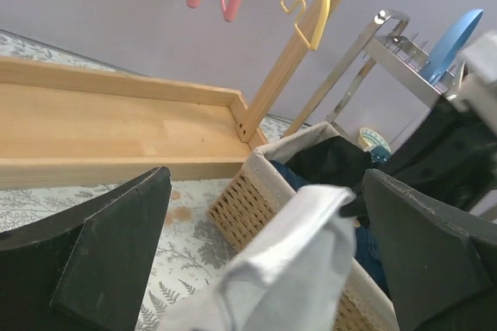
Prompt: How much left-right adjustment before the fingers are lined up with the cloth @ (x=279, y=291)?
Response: right: 0.010 metres

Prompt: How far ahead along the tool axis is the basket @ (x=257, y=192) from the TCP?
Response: ~0.192 metres

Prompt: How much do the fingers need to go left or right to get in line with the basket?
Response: left: 0.019 metres

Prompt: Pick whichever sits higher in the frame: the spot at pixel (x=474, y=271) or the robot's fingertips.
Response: the robot's fingertips

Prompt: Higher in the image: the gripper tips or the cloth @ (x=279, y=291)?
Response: the gripper tips

